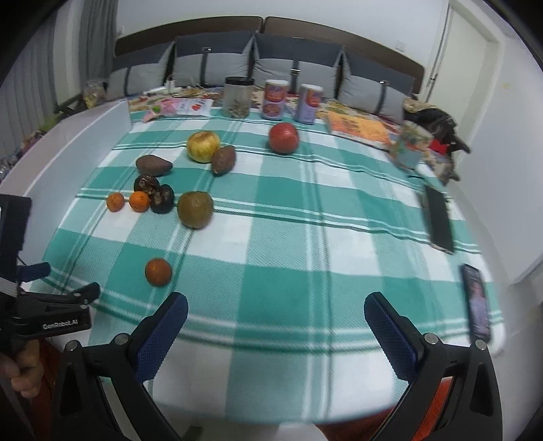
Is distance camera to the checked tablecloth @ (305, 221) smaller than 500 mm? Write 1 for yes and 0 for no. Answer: 1
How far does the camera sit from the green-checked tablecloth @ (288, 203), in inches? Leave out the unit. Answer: 12.6
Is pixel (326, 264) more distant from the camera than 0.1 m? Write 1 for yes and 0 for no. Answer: 1
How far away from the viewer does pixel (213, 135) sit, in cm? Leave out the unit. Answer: 34.3
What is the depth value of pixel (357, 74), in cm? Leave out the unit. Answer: 100.6
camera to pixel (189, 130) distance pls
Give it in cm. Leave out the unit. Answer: 45.2
